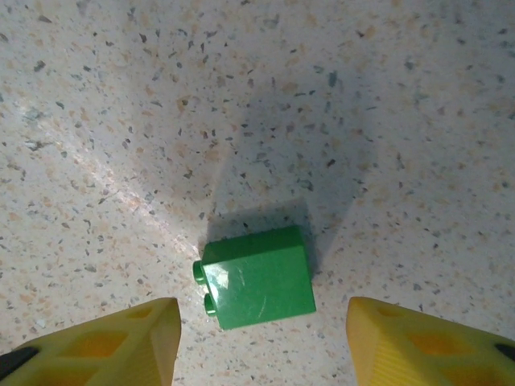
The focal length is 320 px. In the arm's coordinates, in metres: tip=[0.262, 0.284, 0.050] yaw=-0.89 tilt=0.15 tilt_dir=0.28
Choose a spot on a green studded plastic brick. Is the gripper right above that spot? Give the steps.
Green studded plastic brick: at (256, 277)
Spot straight below the gripper: (259, 271)
Gap right in the image: about -0.002 m
Gap up in the image: about -0.002 m
Image right, in the arm's axes = (cos(yaw), sin(yaw)) = (cos(-0.89), sin(-0.89)) = (0.629, -0.777)
Image up, in the arm's axes = (-sin(yaw), cos(yaw)) = (0.777, 0.629)
Move = gap right * image right + gap up * image up = -0.002 * (0.629, -0.777) + (-0.002) * (0.777, 0.629) = (-0.003, 0.000) m
Goal = tip + move = (0.262, 0.284) + (-0.003, 0.000) = (0.259, 0.284) m
Length of the move = sqrt((-0.003)^2 + 0.000^2) = 0.003 m
Lined up (within 0.02 m)? 0.003 < 0.02, so yes
